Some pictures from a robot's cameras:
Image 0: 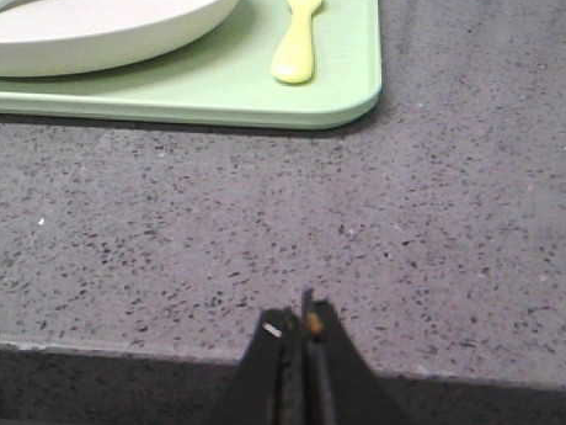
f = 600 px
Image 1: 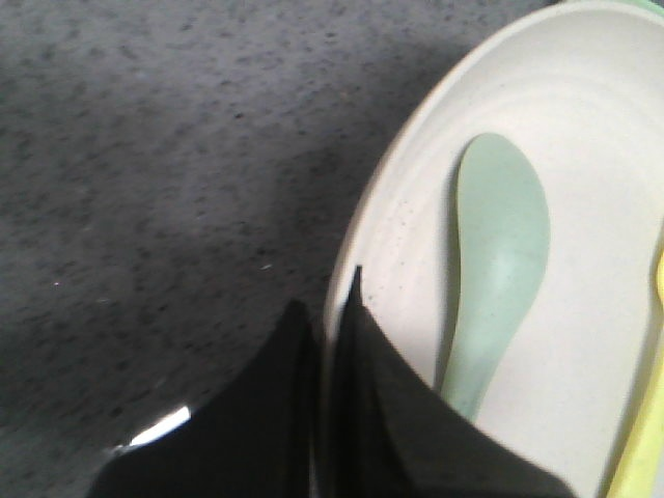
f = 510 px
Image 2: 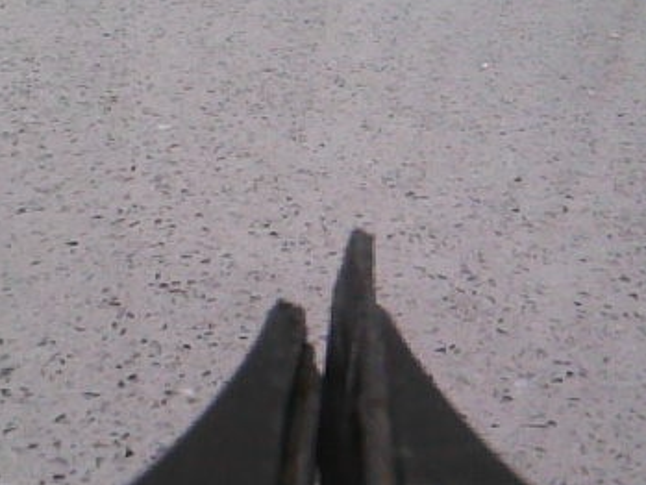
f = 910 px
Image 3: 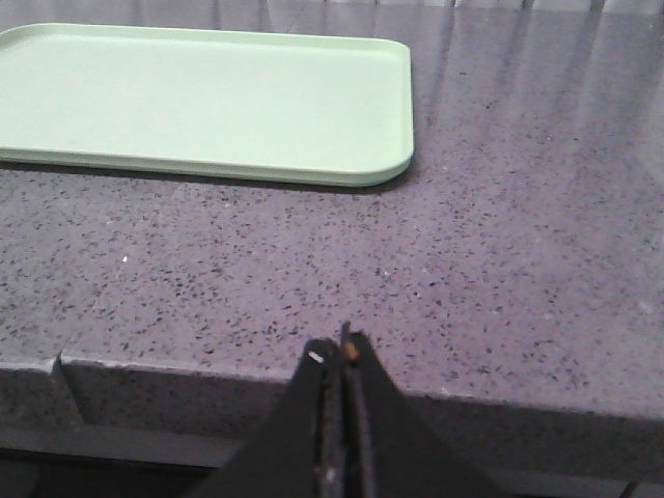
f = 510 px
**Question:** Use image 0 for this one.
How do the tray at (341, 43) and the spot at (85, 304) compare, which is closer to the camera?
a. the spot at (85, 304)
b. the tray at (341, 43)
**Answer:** a

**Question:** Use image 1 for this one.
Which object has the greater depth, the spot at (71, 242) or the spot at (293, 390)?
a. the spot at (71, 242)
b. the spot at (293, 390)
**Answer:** a

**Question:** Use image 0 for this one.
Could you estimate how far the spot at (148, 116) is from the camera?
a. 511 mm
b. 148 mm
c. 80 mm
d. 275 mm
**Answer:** d

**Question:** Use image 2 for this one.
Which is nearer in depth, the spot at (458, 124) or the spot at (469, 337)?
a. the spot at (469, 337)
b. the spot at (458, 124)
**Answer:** a

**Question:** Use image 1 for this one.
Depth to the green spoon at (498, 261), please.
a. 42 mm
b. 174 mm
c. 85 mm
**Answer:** b

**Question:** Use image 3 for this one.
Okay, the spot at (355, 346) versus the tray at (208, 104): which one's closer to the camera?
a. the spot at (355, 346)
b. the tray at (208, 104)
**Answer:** a

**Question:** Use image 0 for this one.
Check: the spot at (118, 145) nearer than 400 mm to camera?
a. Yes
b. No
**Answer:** a

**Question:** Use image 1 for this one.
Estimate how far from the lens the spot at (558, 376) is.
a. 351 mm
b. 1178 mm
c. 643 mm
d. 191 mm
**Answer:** d

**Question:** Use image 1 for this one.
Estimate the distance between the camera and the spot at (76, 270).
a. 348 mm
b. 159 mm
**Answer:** b

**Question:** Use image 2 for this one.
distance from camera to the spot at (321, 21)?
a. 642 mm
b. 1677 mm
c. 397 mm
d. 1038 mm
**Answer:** c

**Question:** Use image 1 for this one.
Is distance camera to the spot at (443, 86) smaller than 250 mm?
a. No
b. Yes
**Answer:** b

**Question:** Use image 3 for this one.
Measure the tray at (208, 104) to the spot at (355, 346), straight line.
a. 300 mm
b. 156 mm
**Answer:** a

